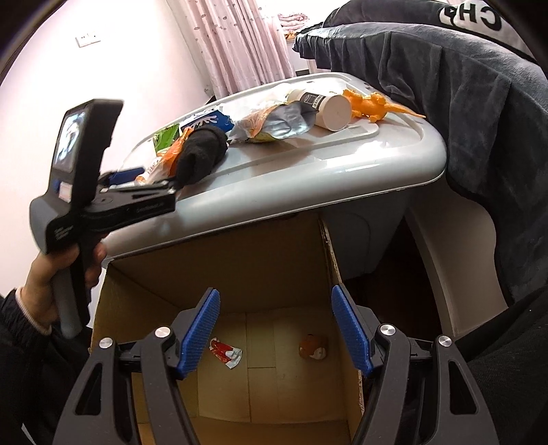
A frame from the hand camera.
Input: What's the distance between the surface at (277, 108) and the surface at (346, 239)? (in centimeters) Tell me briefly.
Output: Around 19.9 centimeters, point to point.
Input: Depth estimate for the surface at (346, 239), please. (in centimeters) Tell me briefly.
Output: Estimated at 29.0 centimeters.
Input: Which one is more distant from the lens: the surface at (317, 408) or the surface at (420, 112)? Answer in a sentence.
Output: The more distant is the surface at (317, 408).
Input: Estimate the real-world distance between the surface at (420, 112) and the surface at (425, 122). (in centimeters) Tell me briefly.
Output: Around 5.0 centimeters.
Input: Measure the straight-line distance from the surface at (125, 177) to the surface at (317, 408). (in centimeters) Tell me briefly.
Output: Roughly 51.9 centimeters.
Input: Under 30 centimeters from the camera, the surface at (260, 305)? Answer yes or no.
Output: No
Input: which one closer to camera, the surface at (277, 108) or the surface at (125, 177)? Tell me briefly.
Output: Going with the surface at (277, 108).
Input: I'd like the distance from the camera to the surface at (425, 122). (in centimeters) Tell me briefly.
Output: Maybe 18.9 centimeters.
